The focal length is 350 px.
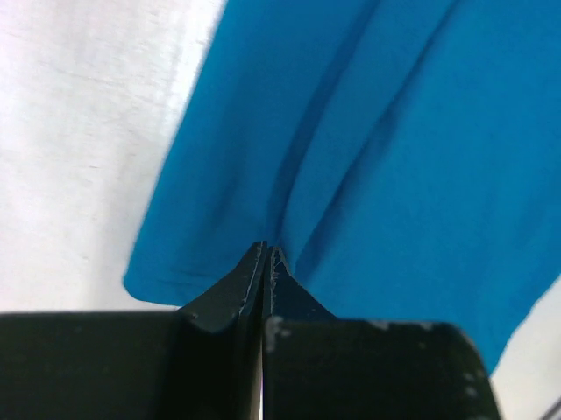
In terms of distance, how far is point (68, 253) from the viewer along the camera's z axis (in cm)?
16.6

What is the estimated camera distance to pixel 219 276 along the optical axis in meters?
0.170

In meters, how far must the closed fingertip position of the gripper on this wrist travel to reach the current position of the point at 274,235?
0.017

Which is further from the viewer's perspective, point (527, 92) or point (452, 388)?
point (527, 92)

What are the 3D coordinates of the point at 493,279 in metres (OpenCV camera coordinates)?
(0.118, 0.036, 0.187)

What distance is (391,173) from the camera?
0.157 metres

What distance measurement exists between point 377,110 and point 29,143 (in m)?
0.148

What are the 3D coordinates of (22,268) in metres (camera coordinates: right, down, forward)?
(-0.126, 0.027, 0.167)

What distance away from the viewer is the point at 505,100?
14.9 centimetres

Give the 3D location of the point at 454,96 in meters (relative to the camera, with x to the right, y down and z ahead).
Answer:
(0.075, -0.050, 0.147)

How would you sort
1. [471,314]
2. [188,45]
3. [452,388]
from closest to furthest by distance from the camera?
[452,388]
[188,45]
[471,314]

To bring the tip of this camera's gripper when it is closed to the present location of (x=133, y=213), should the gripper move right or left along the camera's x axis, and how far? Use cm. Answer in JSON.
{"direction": "left", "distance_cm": 6.2}

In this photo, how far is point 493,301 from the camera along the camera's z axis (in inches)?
7.56

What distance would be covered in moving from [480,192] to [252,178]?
0.362 ft

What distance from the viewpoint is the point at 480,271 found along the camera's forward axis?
18.4cm

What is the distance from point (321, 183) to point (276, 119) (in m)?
0.035

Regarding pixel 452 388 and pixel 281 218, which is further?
pixel 281 218

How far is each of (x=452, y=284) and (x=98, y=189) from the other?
18.5cm

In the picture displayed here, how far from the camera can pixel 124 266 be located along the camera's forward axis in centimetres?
17.0

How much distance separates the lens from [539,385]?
8.84 inches

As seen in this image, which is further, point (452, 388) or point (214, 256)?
point (214, 256)

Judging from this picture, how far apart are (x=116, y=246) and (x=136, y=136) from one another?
0.055 m

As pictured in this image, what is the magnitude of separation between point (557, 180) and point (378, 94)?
10.1 cm

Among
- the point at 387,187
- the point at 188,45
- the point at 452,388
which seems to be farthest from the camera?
the point at 387,187

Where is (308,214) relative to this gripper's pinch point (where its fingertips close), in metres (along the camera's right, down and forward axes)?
(0.019, -0.017, 0.012)

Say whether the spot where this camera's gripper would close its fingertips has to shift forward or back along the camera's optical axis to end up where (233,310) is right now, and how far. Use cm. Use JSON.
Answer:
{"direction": "back", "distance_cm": 7.0}

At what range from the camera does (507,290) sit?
0.623 ft
